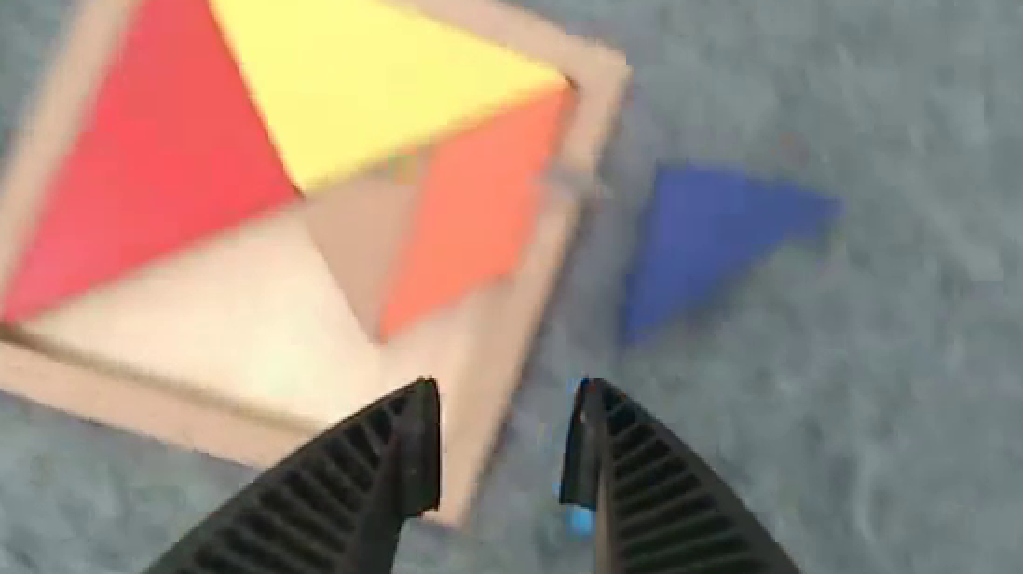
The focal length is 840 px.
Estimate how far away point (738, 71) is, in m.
0.230
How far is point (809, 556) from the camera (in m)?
0.226
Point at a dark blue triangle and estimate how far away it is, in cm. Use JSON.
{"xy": [709, 228], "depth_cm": 22.4}
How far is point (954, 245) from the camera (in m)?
0.238
